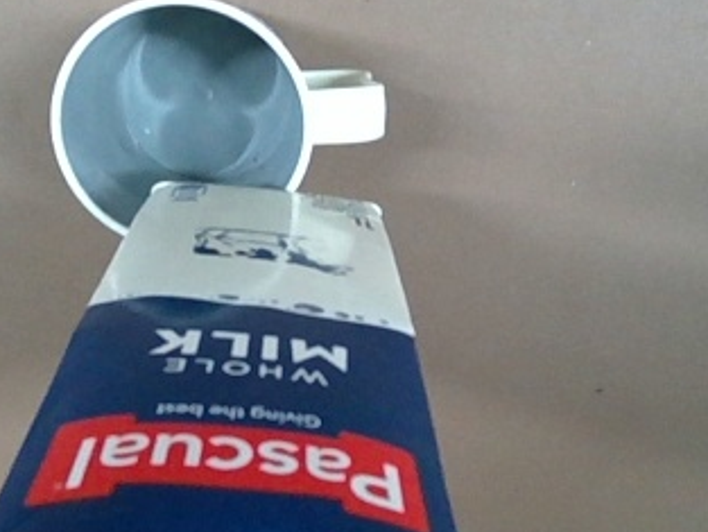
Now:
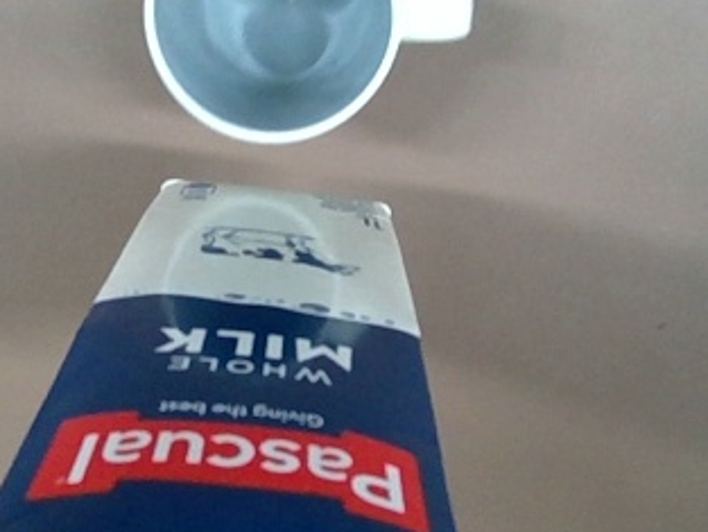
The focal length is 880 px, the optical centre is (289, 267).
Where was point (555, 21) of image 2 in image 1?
[463, 97]
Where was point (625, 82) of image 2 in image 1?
[539, 152]
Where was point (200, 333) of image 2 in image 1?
moved
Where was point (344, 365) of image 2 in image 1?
moved
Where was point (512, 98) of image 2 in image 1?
[428, 175]
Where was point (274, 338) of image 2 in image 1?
moved
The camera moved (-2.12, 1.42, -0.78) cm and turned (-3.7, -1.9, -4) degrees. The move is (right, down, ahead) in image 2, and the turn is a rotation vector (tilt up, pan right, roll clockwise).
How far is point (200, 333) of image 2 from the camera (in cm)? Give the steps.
Same point in image 1: it moved, so can't triangulate
Depth by eye ≈ 15.6 cm
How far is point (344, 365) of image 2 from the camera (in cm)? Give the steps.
Same point in image 1: it moved, so can't triangulate
Depth by eye ≈ 15.1 cm
